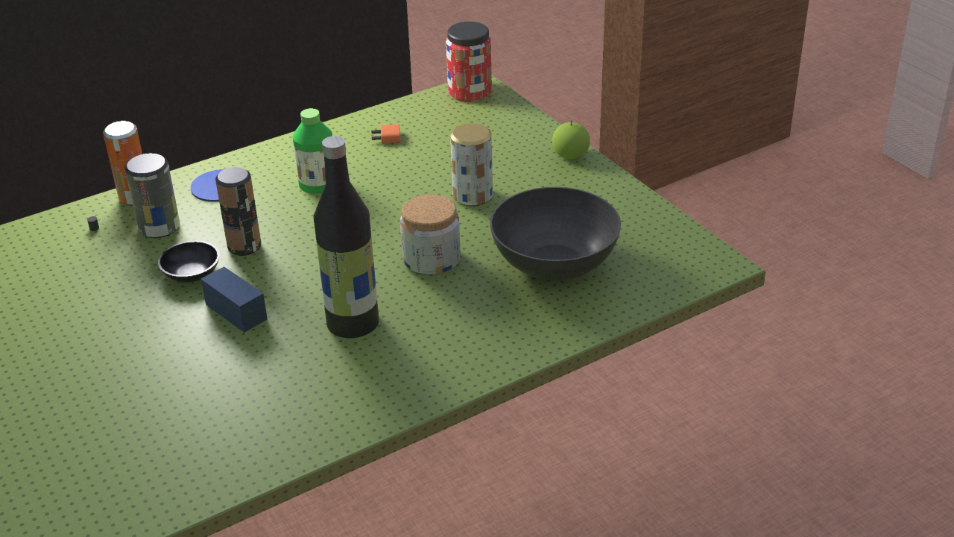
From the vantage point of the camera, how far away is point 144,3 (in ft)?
7.68

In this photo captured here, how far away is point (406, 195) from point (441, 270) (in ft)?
0.77

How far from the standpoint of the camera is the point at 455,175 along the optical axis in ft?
6.67

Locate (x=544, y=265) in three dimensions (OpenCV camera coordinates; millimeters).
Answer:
(97, -5, 1814)

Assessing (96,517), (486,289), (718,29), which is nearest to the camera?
(96,517)

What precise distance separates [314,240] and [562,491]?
96.6 cm

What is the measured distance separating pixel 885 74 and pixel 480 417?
6.801 ft

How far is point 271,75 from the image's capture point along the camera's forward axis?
2.57 meters

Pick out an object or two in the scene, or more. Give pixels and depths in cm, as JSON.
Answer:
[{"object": "can", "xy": [472, 164], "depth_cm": 200.4}]

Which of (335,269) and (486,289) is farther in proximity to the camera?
(486,289)

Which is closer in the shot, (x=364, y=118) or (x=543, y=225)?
(x=543, y=225)

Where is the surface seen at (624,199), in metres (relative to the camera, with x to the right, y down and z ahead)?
(0.242, -0.113, 2.061)

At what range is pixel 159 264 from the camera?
6.236 ft

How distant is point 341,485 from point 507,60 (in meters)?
1.99

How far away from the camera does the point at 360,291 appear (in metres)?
1.75

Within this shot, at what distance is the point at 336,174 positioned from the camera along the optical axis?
165.6 centimetres

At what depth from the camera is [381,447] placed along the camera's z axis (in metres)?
1.63

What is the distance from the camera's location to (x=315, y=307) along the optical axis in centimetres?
185.1
